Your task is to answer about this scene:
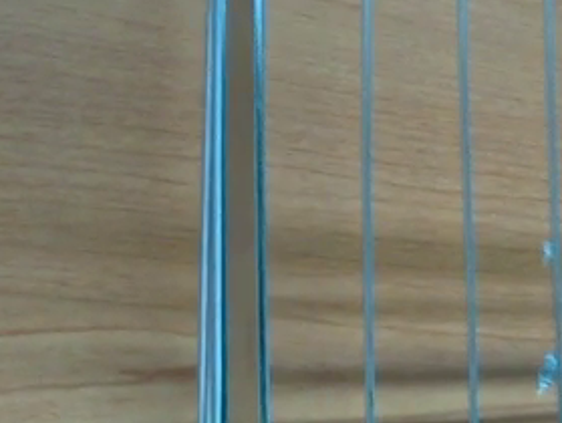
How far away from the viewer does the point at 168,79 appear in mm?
216

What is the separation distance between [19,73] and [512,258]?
150mm

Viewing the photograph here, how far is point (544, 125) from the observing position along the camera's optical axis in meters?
0.253

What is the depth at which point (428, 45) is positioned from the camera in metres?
0.243

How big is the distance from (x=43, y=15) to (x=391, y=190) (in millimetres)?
104

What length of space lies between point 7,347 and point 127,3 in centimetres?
9.2

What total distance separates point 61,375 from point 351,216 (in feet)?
0.283

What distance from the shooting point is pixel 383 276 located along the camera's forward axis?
0.749 ft

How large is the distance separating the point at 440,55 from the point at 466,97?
16 mm

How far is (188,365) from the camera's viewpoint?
0.683 feet

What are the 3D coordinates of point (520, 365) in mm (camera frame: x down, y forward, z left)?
(48, 239, -75)

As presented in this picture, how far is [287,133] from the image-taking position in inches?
8.84

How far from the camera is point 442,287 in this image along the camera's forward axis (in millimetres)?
234

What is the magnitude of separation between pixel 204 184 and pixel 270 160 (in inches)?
0.82

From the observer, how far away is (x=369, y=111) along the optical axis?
0.234 metres

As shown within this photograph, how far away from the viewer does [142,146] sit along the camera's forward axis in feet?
0.694

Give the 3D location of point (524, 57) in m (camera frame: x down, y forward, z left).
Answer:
(-0.052, 0.254, -0.081)

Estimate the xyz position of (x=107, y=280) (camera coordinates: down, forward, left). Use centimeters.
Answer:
(1.7, 20.5, 4.2)
